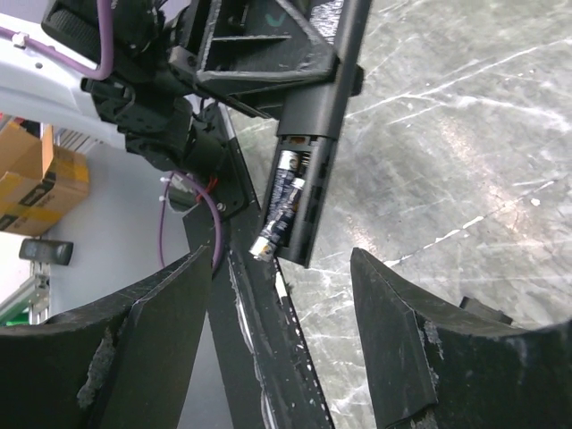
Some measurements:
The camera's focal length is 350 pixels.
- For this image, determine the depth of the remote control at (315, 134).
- 163 millimetres
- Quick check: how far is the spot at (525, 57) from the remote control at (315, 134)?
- 295 millimetres
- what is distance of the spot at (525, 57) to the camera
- 333 millimetres
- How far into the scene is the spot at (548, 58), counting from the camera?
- 322 millimetres
